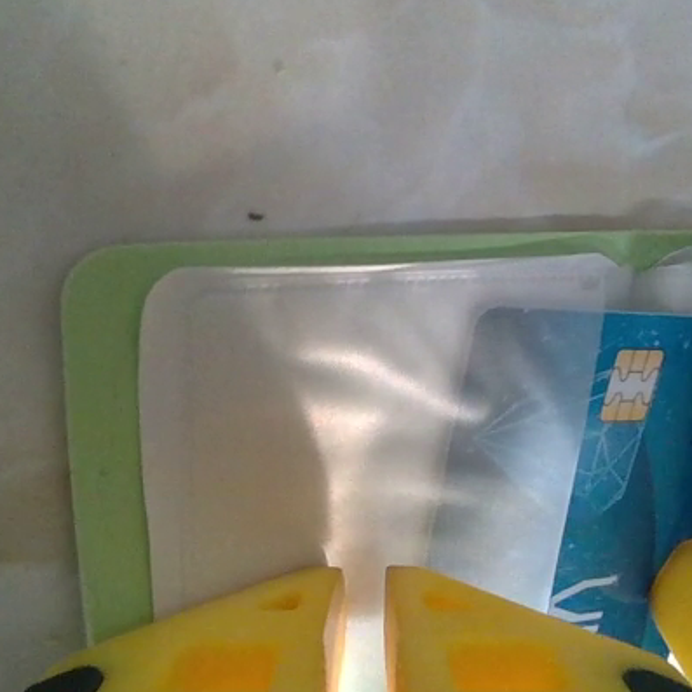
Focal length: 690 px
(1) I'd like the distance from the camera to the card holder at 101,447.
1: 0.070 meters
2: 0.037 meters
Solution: 1
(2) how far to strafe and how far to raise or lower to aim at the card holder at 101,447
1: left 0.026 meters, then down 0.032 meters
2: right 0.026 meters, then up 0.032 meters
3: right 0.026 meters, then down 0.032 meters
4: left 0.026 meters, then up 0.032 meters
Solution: 4
